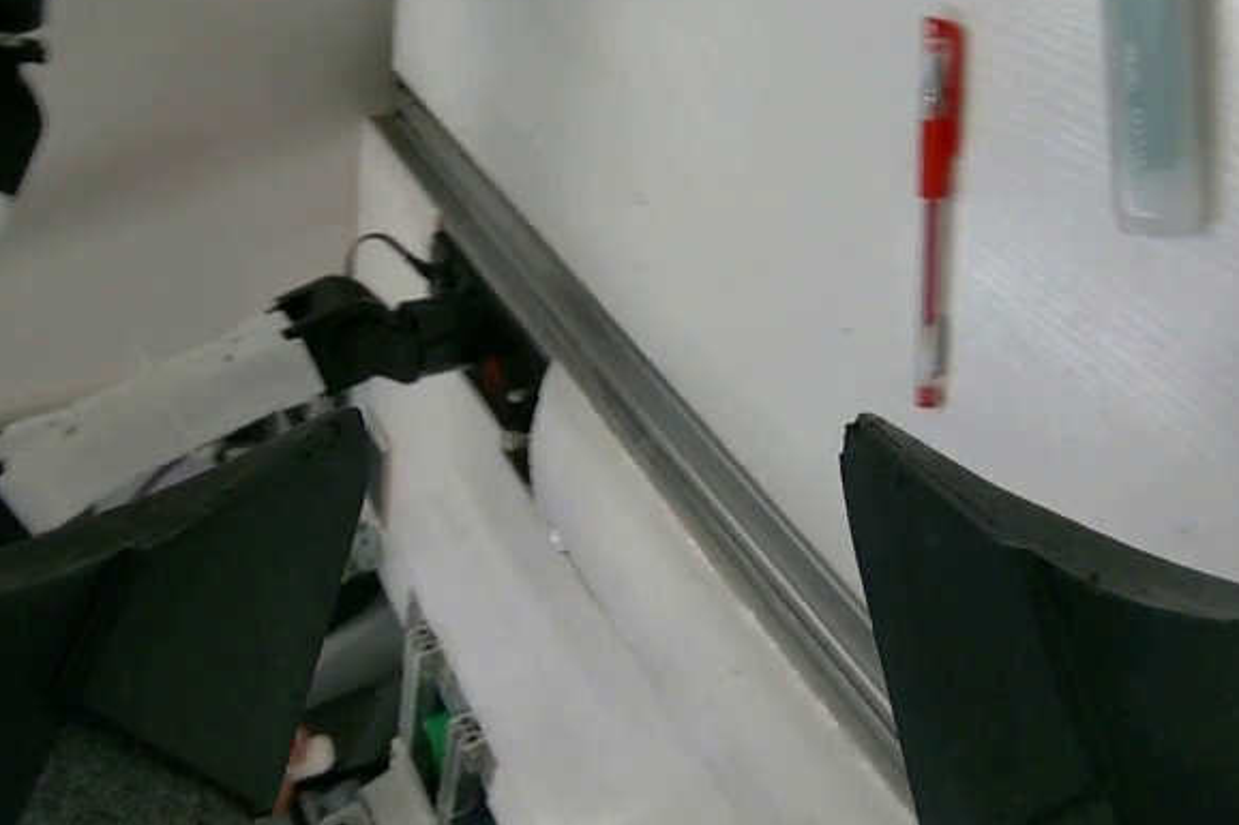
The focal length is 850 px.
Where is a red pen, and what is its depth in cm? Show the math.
Location: (942, 93)
Endpoints: (927, 408), (945, 20)
Apparent span = √((945 − 927)² + (408 − 20)²) = 388 px
Physical span ≈ 14.8 cm
Distance from the camera = focal length × physical span ÷ apparent span = 850 × 14.8 ÷ 388 = 32.4 cm
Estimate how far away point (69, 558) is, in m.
0.08
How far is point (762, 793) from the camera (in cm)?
47.5
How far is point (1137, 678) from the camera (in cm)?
6.0
